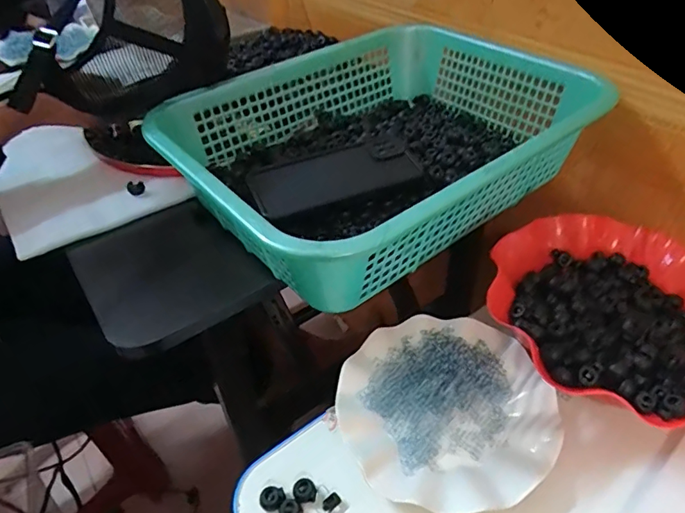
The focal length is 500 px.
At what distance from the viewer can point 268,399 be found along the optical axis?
0.962 metres

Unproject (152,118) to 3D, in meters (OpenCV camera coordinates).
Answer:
(-0.176, -0.128, 0.463)

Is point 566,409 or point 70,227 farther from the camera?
point 70,227

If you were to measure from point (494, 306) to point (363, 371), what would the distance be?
133 millimetres

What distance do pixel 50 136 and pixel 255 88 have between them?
0.824 feet

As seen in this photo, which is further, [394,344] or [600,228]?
[600,228]

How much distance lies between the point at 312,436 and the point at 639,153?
16.78 inches

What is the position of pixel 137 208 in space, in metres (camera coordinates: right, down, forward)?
(-0.216, -0.050, 0.526)

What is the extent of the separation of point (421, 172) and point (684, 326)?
28.0 centimetres

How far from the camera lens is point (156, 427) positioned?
1209mm

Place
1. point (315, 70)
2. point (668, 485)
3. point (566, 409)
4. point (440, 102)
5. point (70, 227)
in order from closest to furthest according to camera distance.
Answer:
1. point (668, 485)
2. point (566, 409)
3. point (70, 227)
4. point (315, 70)
5. point (440, 102)

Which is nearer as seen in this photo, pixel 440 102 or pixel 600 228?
pixel 600 228

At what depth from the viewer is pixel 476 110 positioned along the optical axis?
2.005 ft

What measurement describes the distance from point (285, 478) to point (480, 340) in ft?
0.707

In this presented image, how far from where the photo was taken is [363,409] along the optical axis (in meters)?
0.437

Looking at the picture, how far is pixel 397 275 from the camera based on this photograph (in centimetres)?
41.1

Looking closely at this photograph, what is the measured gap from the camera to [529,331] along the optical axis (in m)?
0.427

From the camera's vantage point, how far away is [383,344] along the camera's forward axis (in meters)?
0.481

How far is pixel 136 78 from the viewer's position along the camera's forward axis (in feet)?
1.787

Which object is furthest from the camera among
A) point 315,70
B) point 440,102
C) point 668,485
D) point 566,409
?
point 440,102

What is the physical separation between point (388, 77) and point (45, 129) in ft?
1.340

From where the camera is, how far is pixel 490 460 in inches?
15.90

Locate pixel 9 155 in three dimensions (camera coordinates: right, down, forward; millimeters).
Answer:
(-353, -107, 529)
